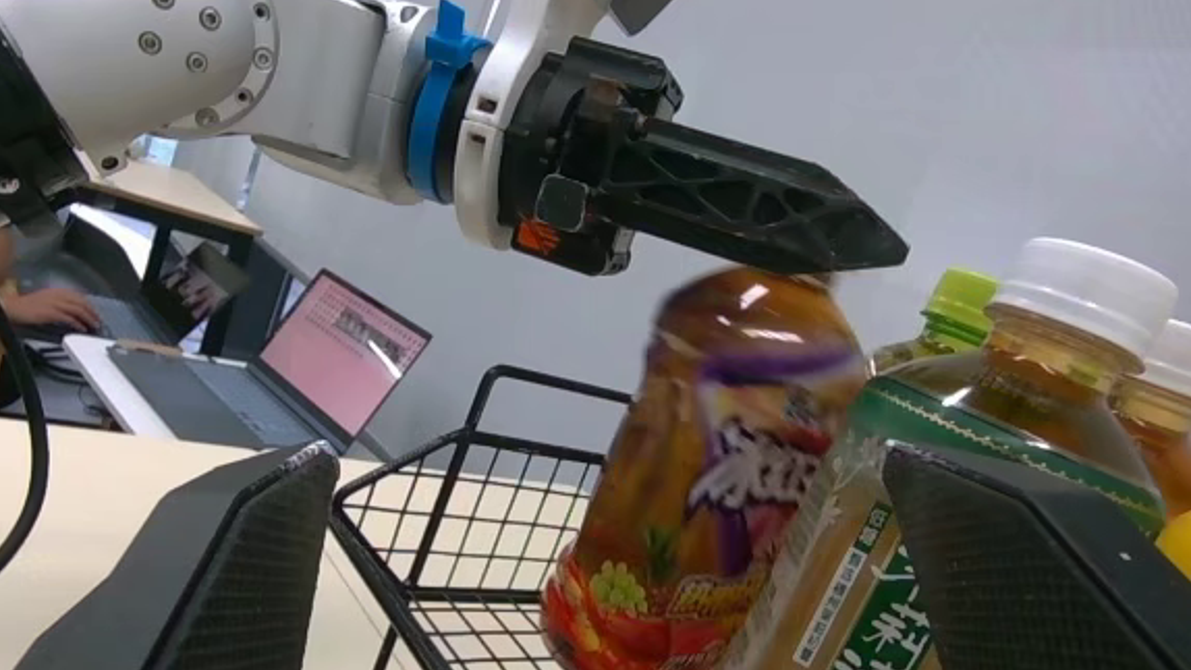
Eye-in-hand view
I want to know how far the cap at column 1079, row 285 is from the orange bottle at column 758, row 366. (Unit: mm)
Around 82 millimetres.

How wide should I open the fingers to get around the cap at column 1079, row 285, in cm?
Around 1.5 centimetres.

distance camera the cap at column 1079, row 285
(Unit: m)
Around 0.144 metres.

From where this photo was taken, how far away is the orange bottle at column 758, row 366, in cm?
Around 21.4 centimetres.

